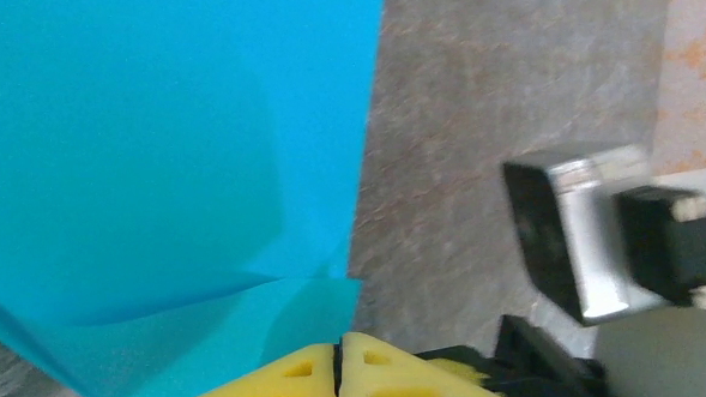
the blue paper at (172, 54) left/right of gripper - Left.
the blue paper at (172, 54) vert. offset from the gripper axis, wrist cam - Up by 54 mm.
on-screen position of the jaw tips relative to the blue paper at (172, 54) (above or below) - Below.
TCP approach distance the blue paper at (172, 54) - 34 mm.
